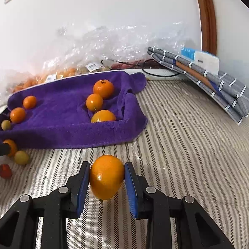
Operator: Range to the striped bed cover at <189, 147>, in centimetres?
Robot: The striped bed cover at <189, 147> sits about 15.4 centimetres away.
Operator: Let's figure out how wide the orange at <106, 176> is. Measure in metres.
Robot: I'd put it at 0.028 metres.
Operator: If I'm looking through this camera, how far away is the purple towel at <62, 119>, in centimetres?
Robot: Close to 23.7 centimetres.
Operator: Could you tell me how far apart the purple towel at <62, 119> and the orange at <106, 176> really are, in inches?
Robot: I'd say 6.8 inches.
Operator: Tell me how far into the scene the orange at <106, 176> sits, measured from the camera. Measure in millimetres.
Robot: Its depth is about 98 millimetres.
